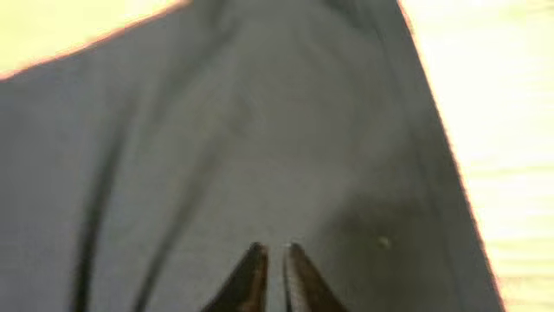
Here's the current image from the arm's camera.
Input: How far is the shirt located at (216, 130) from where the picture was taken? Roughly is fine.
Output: 22 cm
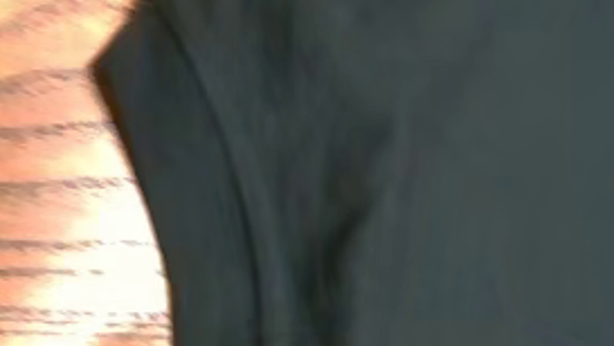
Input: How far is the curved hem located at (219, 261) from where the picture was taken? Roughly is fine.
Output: 17 cm
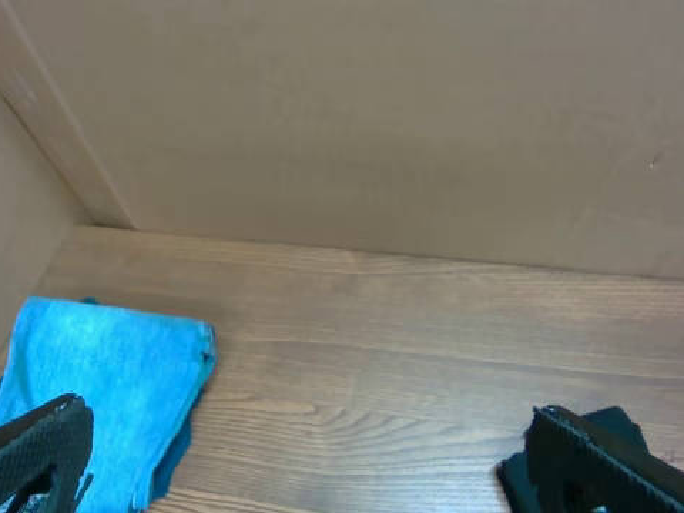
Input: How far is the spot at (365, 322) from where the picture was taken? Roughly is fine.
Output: 68 cm
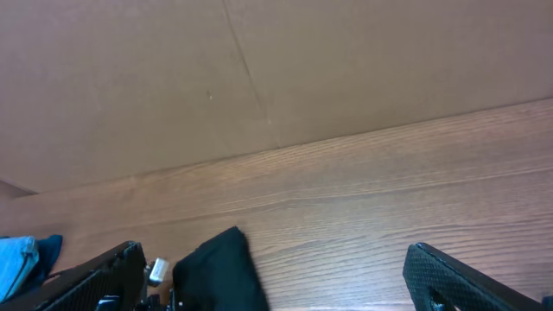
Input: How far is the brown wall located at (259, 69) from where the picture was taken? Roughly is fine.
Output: 55 cm
